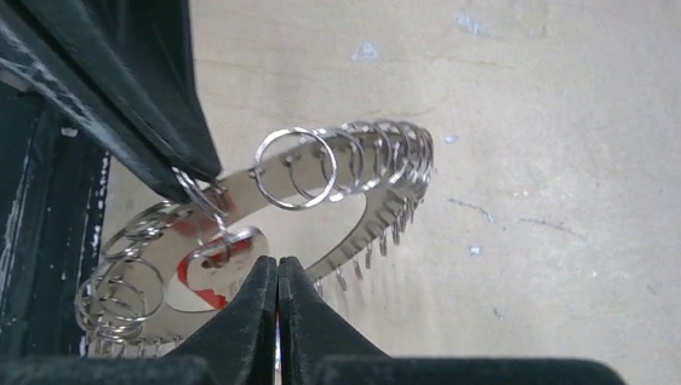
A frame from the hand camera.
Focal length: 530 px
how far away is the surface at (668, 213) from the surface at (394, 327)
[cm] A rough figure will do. 16 cm
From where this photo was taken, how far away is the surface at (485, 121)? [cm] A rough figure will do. 33 cm
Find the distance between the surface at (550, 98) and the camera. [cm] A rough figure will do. 33 cm
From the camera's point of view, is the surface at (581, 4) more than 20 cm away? yep
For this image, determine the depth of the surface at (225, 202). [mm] 136 mm
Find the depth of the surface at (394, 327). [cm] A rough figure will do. 29 cm
